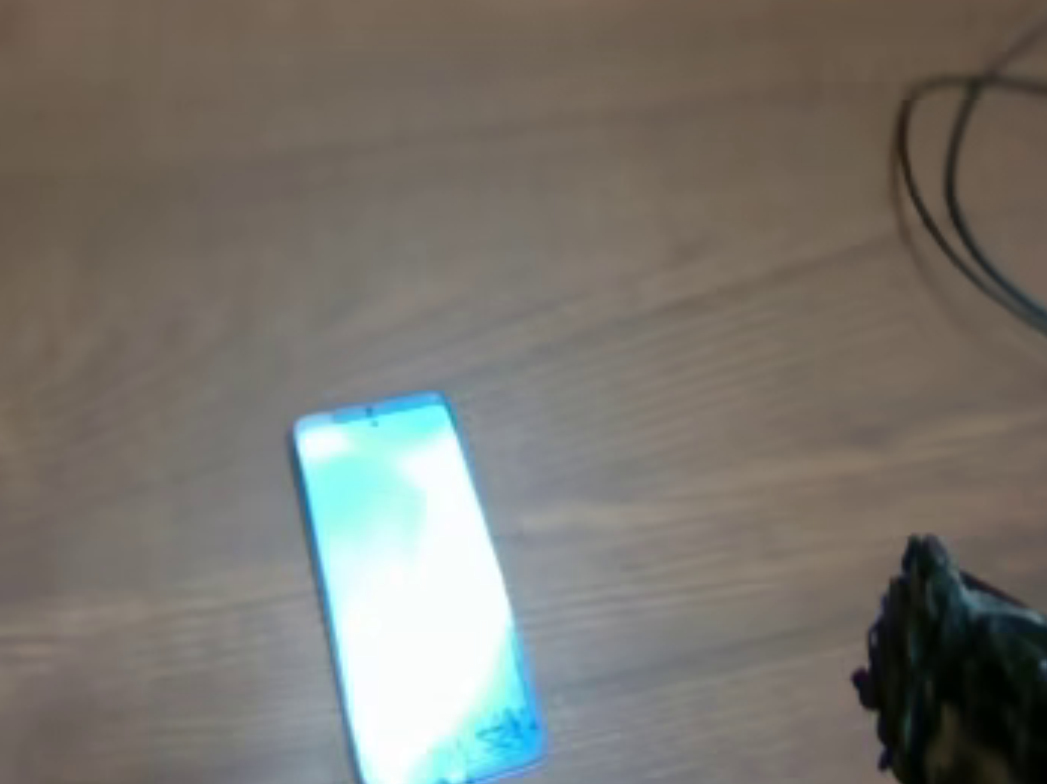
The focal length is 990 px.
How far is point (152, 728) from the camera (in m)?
0.390
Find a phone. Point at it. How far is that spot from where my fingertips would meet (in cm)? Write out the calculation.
Where the fingertips would meet: pixel (419, 607), depth ≈ 9.5 cm
Phone: pixel (431, 661), depth ≈ 40.7 cm
Forward = object depth - fingertip depth = 40.7 - 9.5 = 31.2 cm
Right of the fingertips ≈ 0.2 cm
Down from the fingertips ≈ 13.3 cm
Total distance = sqrt(forward^2 + right^2 + down^2) = sqrt(31.2^2 + 0.2^2 + 13.3^2) = 33.9 cm
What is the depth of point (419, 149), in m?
0.537
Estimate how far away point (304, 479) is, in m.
0.437
